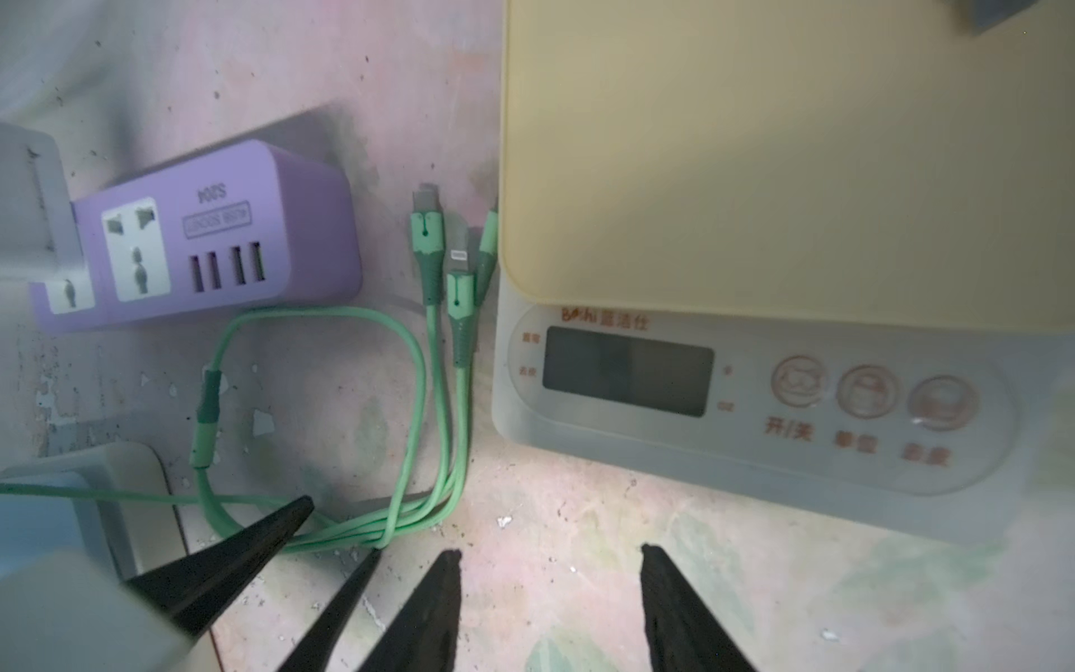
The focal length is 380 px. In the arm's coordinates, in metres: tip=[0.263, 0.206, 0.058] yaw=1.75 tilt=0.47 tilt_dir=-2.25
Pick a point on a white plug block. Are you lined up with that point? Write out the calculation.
White plug block: pixel (132, 222)
Spot straight below the gripper: (585, 480)
Error right in the picture ≈ -0.182 m
Error up in the picture ≈ 0.090 m
Picture right, in the arm's axes = (cos(yaw), sin(yaw)) = (cos(1.75), sin(1.75)) = (-0.178, 0.984)
Picture up, in the arm's axes = (-sin(yaw), cos(yaw)) = (-0.984, -0.178)
Move = error right × picture right + error up × picture up = -0.182 × (-0.178, 0.984) + 0.090 × (-0.984, -0.178) = (-0.056, -0.195) m
Target = tip + move = (0.263, 0.206) + (-0.056, -0.195) = (0.207, 0.011) m
Distance to move = √((-0.056)² + (-0.195)²) = 0.203 m
Lined up (within 0.02 m)? 0.203 ≥ 0.02, so no
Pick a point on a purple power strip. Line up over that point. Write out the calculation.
Purple power strip: pixel (241, 218)
Spot straight below the gripper: (585, 480)
Error right in the picture ≈ -0.120 m
Error up in the picture ≈ 0.088 m
Picture right, in the arm's axes = (cos(yaw), sin(yaw)) = (cos(1.75), sin(1.75)) = (-0.178, 0.984)
Picture up, in the arm's axes = (-sin(yaw), cos(yaw)) = (-0.984, -0.178)
Move = error right × picture right + error up × picture up = -0.120 × (-0.178, 0.984) + 0.088 × (-0.984, -0.178) = (-0.065, -0.134) m
Target = tip + move = (0.263, 0.206) + (-0.065, -0.134) = (0.198, 0.072) m
Distance to move = √((-0.065)² + (-0.134)²) = 0.149 m
Lined up before moving (within 0.02 m)? 0.149 ≥ 0.02, so no
